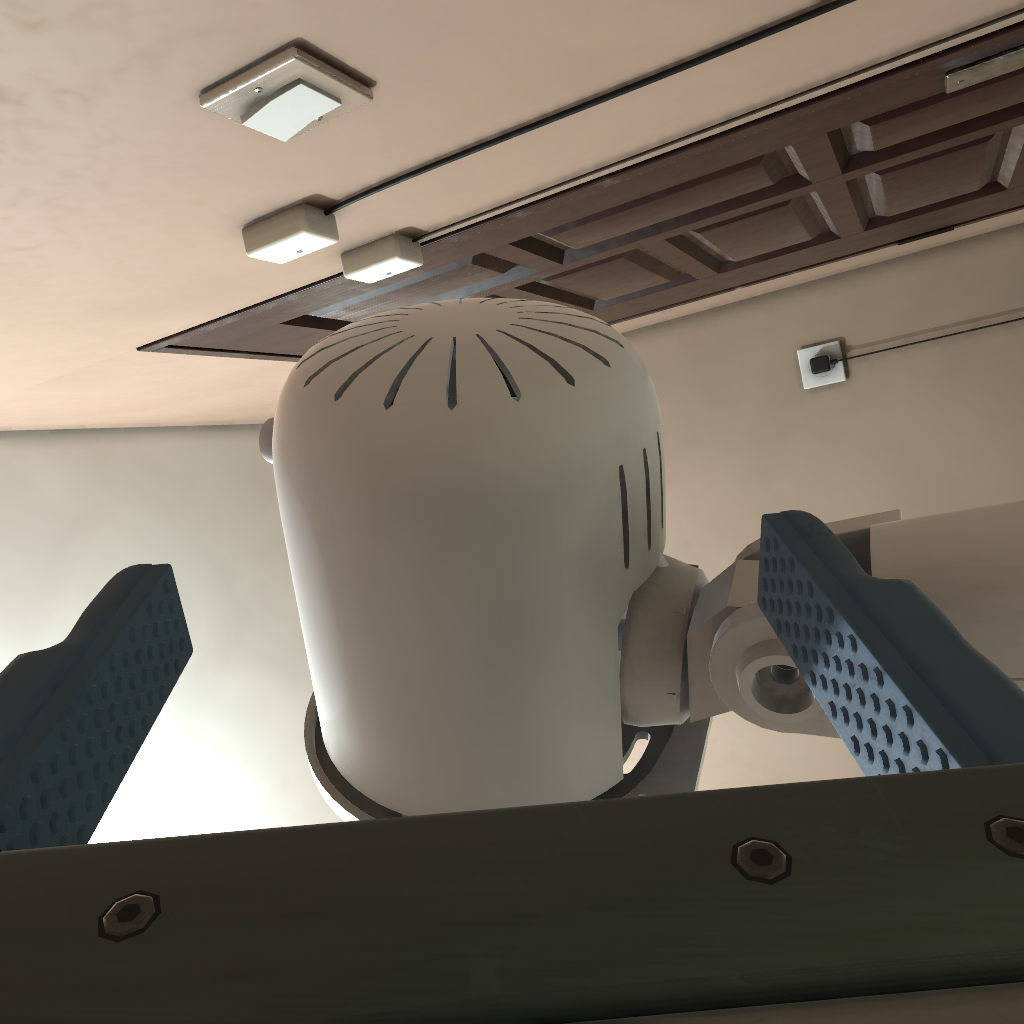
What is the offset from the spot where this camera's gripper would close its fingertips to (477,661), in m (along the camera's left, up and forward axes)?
(0.000, -0.021, 0.031)

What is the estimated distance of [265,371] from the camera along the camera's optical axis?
5.138ft

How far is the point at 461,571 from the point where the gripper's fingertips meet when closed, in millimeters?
21

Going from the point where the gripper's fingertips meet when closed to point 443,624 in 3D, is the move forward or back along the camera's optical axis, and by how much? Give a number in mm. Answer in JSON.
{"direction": "forward", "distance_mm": 27}

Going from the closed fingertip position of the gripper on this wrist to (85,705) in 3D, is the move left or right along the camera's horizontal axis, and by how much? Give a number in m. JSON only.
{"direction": "left", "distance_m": 0.054}

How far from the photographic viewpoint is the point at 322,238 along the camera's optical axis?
814 mm

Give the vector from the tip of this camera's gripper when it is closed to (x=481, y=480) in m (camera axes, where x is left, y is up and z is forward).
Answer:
(-0.001, 0.020, 0.013)

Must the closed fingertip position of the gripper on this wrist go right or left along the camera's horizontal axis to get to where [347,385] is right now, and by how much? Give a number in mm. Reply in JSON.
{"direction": "left", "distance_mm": 29}

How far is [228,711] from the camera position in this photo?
2.01 meters

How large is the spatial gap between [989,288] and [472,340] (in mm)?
1735

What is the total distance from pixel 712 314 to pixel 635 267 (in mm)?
574

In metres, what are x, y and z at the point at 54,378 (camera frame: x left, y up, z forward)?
(0.702, 0.205, 1.295)

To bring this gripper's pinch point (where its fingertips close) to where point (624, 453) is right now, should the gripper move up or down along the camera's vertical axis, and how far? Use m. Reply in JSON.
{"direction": "up", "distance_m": 0.027}

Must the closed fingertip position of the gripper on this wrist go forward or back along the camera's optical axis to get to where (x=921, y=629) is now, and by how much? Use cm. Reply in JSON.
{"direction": "back", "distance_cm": 4.5}

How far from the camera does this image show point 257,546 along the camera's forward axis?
2.19 meters

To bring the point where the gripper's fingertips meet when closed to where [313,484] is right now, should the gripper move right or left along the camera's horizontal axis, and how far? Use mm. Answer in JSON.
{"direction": "left", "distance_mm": 37}

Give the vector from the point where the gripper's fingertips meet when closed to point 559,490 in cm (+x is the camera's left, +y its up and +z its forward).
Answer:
(-1.8, 1.8, 1.8)

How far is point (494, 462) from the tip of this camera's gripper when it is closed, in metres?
0.03

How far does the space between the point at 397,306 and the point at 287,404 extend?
3.675 feet

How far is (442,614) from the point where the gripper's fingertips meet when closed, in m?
0.03
